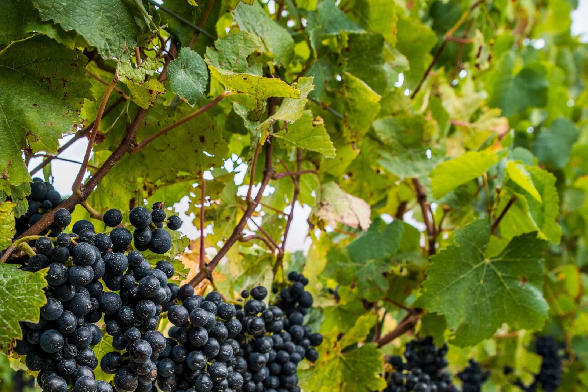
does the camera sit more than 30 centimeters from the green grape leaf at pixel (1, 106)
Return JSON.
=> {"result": true}
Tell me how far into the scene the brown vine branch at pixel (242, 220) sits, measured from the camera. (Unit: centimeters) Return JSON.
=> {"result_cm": 60.3}
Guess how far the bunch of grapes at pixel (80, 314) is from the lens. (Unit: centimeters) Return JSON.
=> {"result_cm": 41.6}
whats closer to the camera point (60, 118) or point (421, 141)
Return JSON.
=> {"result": "point (60, 118)"}
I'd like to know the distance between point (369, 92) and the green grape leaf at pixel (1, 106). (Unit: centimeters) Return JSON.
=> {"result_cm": 43.1}
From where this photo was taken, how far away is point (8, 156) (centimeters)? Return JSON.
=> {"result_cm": 42.3}
